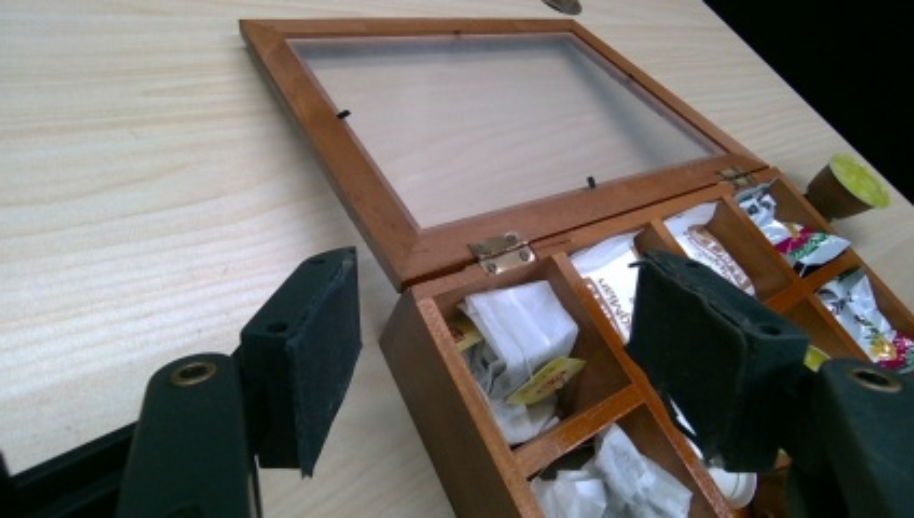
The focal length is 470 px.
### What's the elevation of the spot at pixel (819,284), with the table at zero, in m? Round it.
0.05

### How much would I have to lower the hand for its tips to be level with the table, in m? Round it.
0.10

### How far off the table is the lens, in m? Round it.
0.19

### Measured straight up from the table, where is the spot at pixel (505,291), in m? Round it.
0.04

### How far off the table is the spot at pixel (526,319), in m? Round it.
0.04

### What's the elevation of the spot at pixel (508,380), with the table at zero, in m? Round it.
0.04

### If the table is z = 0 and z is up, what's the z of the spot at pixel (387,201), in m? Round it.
0.04

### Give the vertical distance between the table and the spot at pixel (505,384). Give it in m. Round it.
0.04

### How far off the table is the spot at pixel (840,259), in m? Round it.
0.05

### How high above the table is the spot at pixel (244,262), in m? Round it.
0.00

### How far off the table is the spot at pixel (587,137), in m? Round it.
0.00

